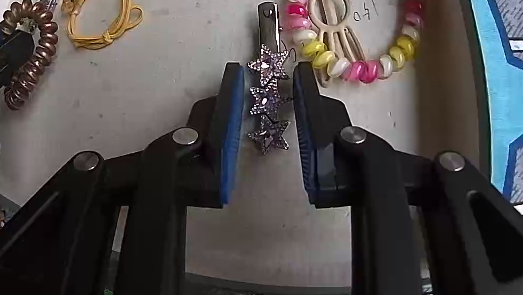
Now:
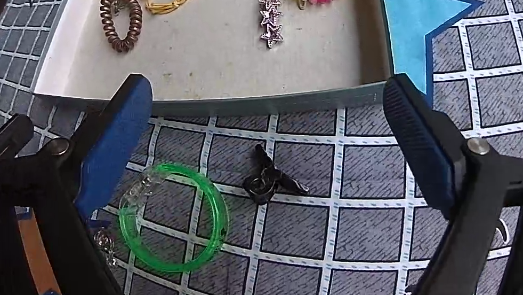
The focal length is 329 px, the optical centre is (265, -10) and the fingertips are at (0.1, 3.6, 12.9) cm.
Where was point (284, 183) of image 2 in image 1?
out of view
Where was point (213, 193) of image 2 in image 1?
out of view
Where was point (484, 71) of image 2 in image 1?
out of view
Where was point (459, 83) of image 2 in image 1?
out of view
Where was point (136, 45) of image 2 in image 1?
[39, 101]
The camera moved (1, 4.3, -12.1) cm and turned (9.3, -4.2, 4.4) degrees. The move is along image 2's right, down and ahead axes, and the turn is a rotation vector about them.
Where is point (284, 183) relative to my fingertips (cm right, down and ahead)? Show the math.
Same point in image 1: out of view, so can't triangulate
Depth ≈ 16.0 cm
Right of the camera ≈ 1.0 cm
Down from the camera ≈ 10.7 cm
Offset = (right, down, depth) - fingertips = (1.0, 10.7, 16.0) - (0.1, 3.6, 12.9) = (0.9, 7.1, 3.1) cm
Between the fingers? no
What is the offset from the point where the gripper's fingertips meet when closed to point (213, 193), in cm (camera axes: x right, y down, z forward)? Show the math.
Same point in image 1: out of view, so can't triangulate
Depth ≈ 17.0 cm
Right of the camera ≈ -3.1 cm
Down from the camera ≈ 12.2 cm
Offset = (right, down, depth) - fingertips = (-3.1, 12.2, 17.0) - (0.1, 3.6, 12.9) = (-3.2, 8.6, 4.1) cm
Between the fingers? no
